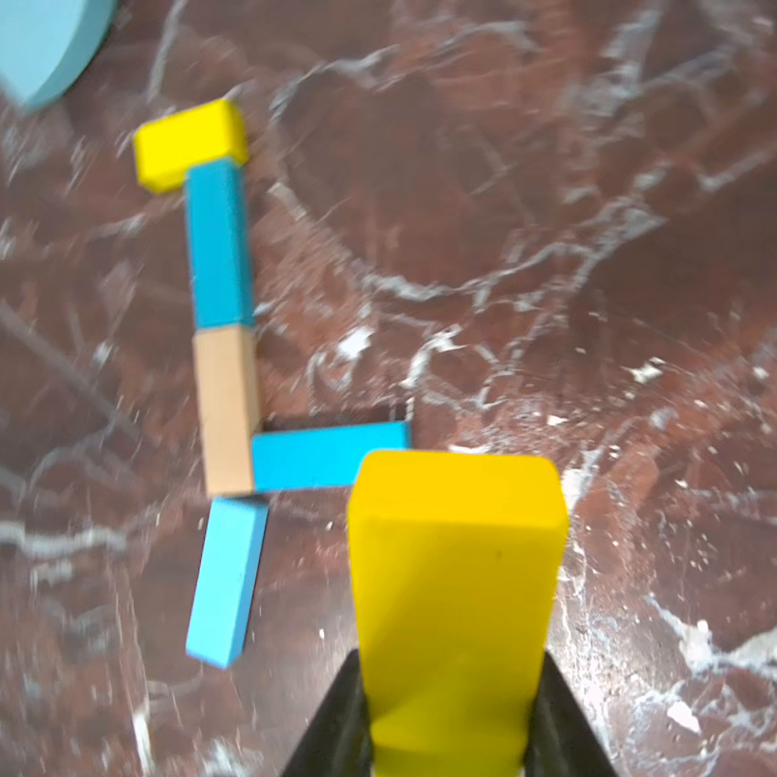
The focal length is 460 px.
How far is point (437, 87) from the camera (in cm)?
25.3
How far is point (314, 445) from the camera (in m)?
0.250
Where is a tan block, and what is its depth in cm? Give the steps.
Location: (223, 347)
Edge pixels: (200, 413), (260, 408)
Size in the image = sqrt((260 - 200)^2 + (413 - 408)^2) = 60 px
Physical size: about 3.5 cm
Depth = focal length * physical size / size in the image = 460 * 3.5 / 60 = 26.8 cm
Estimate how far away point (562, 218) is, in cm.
24.0
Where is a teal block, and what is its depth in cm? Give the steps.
Location: (236, 521)
Edge pixels: (211, 664), (240, 500)
Size in the image = sqrt((240 - 211)^2 + (664 - 500)^2) = 167 px
Physical size: about 9.1 cm
Depth = focal length * physical size / size in the image = 460 * 9.1 / 167 = 25.1 cm
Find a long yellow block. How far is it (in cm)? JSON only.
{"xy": [456, 524], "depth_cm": 6.4}
